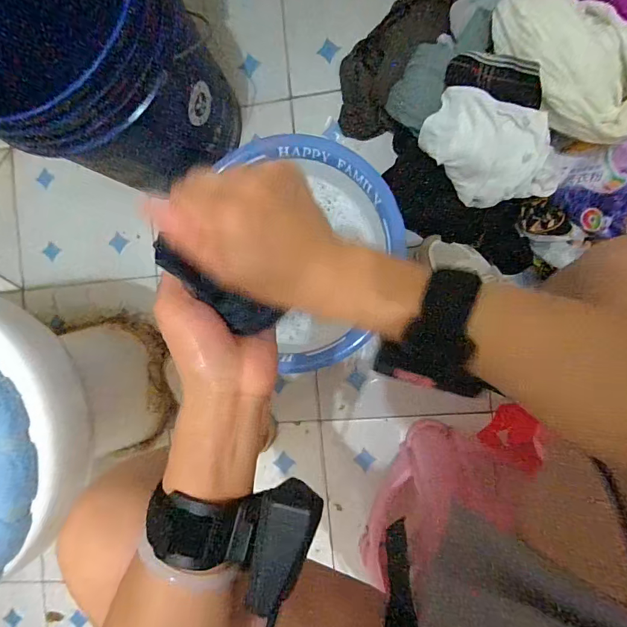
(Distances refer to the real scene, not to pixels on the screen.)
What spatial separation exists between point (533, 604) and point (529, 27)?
59.6 centimetres

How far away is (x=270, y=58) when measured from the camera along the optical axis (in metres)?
0.721

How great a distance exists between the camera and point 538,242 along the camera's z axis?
24.43 inches

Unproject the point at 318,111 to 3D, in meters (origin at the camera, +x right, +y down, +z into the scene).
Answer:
(0.008, -0.374, 0.721)

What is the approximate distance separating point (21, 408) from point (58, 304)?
1.708 feet

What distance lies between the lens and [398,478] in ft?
2.016

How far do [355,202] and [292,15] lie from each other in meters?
0.374

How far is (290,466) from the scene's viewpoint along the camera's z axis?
73.3 centimetres

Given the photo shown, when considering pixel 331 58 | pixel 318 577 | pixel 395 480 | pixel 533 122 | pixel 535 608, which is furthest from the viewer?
pixel 331 58

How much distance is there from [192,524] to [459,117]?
51.5cm

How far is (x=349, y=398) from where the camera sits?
2.354 feet

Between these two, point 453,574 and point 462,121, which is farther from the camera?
point 462,121

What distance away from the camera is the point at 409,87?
0.586 metres

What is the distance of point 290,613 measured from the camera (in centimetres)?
38.0

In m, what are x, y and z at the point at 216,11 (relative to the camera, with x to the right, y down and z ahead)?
(-0.179, -0.557, 0.719)

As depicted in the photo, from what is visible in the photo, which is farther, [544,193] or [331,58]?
[331,58]

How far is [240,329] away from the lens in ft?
0.803

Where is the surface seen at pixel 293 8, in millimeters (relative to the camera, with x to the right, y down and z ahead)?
(-36, -555, 709)

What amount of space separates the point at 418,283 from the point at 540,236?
1.710 feet

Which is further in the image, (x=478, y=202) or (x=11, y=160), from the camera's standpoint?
(x=11, y=160)

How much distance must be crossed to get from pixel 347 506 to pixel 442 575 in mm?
374

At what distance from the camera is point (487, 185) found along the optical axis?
513 millimetres

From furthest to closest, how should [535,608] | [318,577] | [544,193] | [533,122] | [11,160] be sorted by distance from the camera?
[11,160]
[544,193]
[533,122]
[318,577]
[535,608]
